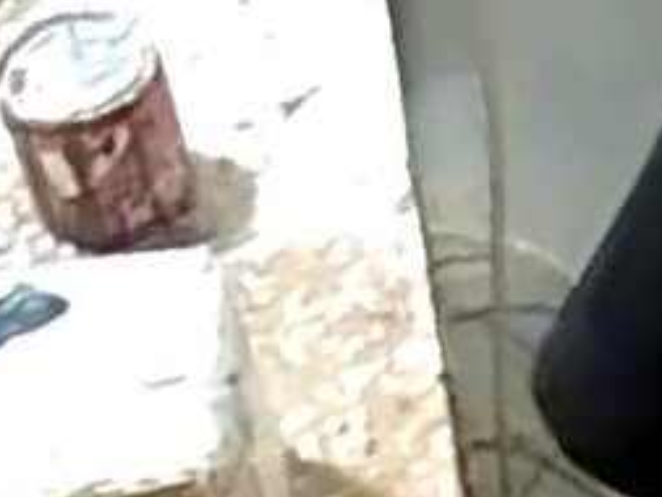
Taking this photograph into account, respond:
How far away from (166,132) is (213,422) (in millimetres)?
213

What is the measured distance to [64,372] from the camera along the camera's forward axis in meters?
0.60

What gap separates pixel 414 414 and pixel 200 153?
0.19 meters

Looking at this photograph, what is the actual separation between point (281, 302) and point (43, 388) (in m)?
0.17

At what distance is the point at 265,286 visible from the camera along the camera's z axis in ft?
2.50

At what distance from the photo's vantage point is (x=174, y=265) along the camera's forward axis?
627 mm

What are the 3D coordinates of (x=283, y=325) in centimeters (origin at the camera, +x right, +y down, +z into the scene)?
(-1.8, 3.0, 75.0)

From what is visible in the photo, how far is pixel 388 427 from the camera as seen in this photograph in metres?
0.70

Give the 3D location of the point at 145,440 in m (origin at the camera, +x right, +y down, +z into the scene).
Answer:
(-0.054, 0.056, 0.577)

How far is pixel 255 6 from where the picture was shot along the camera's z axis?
895 millimetres

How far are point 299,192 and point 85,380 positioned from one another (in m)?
0.22

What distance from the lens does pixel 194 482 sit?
57.1cm

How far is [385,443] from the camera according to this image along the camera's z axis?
2.293ft

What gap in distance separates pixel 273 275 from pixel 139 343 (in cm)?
16.6

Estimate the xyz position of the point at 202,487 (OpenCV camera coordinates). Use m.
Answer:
(-0.037, 0.070, 0.573)

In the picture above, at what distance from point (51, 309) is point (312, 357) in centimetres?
14.6

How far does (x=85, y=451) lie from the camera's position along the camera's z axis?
0.58 metres

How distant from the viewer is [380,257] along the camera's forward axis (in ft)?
2.50
